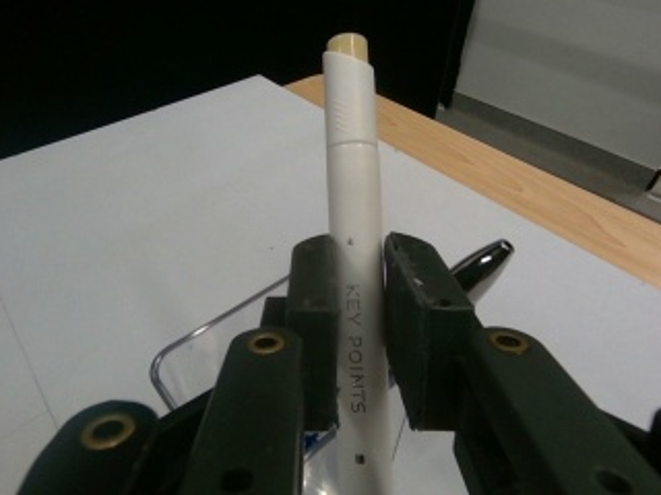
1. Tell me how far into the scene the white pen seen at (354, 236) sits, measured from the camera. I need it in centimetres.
9.1 centimetres.
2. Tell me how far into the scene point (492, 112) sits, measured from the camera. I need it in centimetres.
172.7 centimetres.
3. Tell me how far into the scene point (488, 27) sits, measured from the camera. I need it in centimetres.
158.9 centimetres.
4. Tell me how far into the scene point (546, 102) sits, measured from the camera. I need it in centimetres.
157.1 centimetres.
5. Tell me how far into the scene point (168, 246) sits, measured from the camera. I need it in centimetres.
29.1 centimetres.
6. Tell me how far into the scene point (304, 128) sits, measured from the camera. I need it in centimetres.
40.8 centimetres.
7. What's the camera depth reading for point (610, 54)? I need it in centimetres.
137.0 centimetres.
